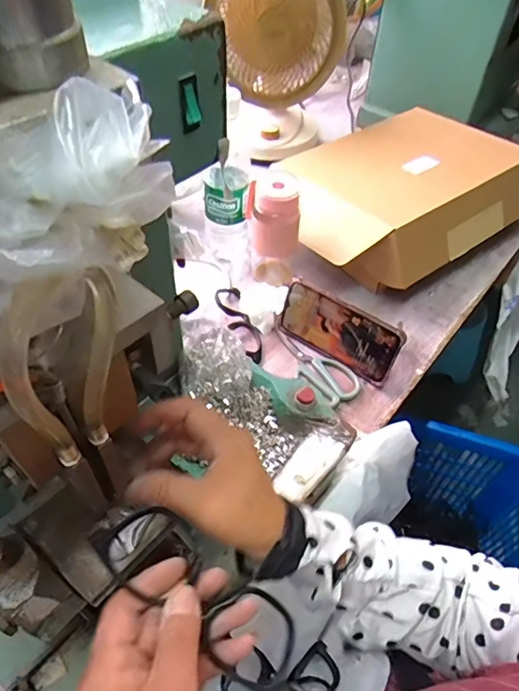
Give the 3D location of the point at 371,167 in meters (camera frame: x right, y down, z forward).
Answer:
(0.248, -0.386, 1.121)

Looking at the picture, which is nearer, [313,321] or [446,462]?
[313,321]

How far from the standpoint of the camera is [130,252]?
0.16 meters

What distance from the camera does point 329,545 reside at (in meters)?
0.31

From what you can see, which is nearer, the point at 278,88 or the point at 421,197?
the point at 278,88

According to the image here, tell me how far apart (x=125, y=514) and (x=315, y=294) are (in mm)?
401

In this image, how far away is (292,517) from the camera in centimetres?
31.5

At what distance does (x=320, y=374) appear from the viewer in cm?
63.5

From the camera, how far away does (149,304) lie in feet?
0.78

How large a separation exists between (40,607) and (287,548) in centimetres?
14.5

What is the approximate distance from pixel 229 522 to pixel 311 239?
19.57 inches

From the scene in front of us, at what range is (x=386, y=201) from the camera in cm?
115.4

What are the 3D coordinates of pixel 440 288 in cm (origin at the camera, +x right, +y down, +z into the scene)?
(28.3, -8.6, 76.5)

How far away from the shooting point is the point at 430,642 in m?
0.33

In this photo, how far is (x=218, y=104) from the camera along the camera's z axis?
0.33 metres

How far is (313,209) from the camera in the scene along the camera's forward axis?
68.0 cm

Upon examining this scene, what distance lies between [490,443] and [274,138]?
0.73 m

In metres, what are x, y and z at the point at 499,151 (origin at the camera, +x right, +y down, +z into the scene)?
(0.420, -0.334, 0.880)

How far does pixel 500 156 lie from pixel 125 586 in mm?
922

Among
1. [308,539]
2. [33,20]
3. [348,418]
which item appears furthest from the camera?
[348,418]

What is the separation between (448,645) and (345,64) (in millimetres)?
1297

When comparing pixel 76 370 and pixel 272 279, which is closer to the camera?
pixel 76 370

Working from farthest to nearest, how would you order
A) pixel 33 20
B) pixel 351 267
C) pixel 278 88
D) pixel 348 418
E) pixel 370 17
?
pixel 370 17 > pixel 278 88 > pixel 351 267 > pixel 348 418 > pixel 33 20
